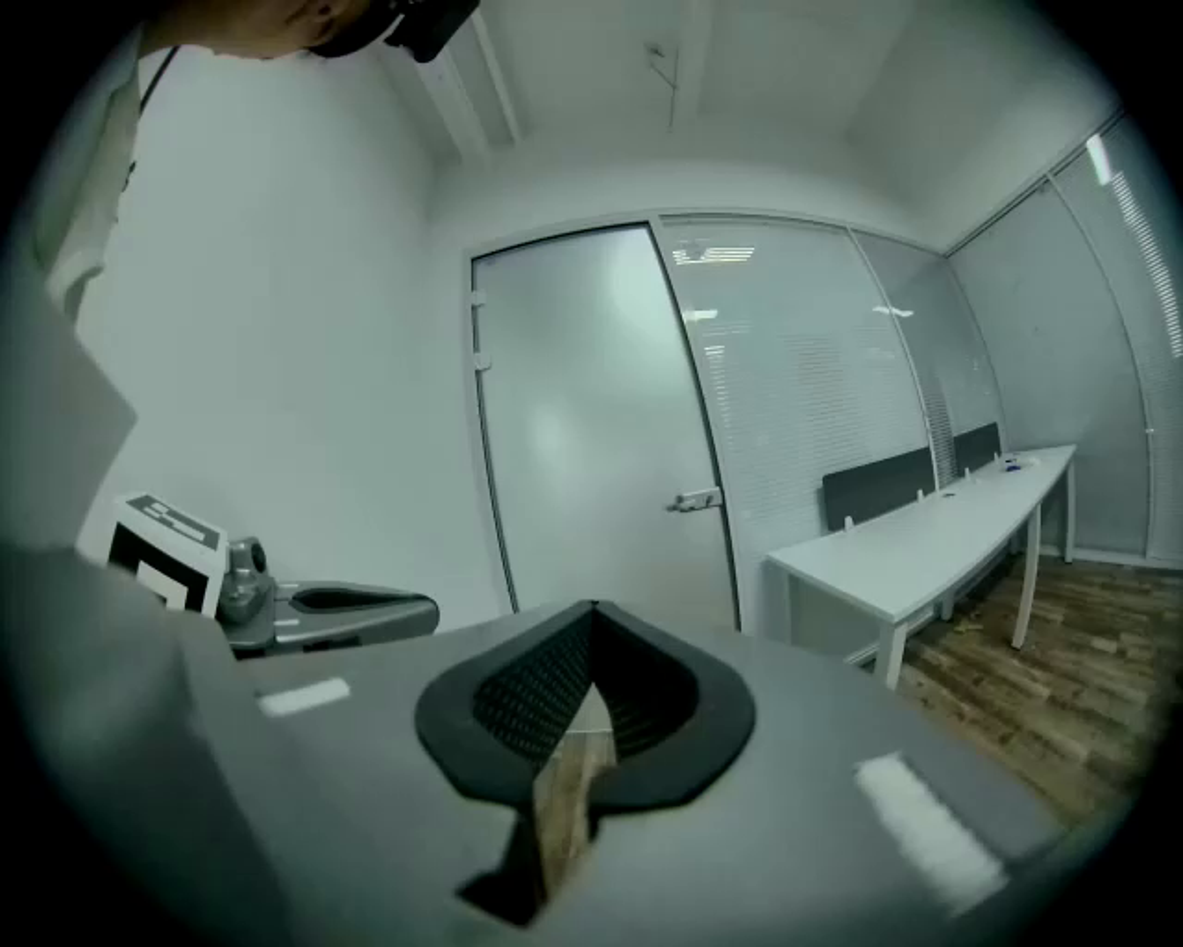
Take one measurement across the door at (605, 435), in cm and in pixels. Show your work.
Real size ≈ 86.0 cm
Endpoints: (483, 458), (707, 417)
Size in the image = √((707 − 483)² + (458 − 417)²) = 228 px
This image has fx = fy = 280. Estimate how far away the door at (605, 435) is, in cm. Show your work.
Distance = focal length × real size / size in the image = 280 × 86.0 / 228 = 105.6 cm
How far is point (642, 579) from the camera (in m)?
0.968
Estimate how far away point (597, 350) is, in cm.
102.7
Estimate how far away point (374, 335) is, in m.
0.804
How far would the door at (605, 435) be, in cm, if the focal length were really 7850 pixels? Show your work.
Distance = focal length × real size / size in the image = 7850 × 86.0 / 228 = 2961.0 cm
